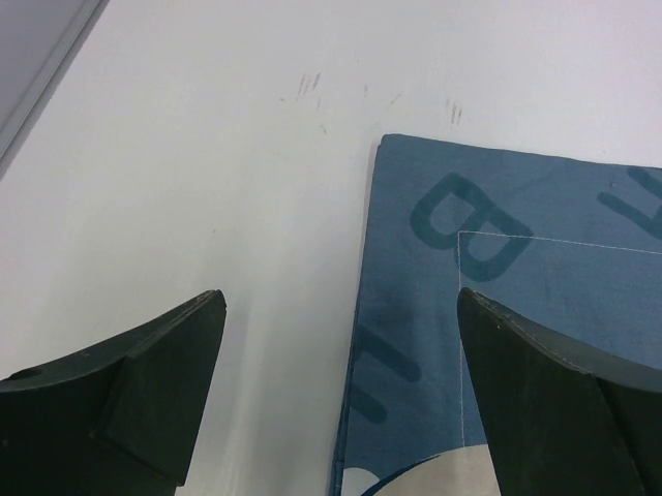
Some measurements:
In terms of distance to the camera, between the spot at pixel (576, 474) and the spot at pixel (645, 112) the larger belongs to the spot at pixel (645, 112).
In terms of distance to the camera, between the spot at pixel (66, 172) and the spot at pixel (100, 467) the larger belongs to the spot at pixel (66, 172).
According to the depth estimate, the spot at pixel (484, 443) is 16.4 centimetres from the camera.
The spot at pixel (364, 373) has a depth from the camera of 17.8 centimetres.
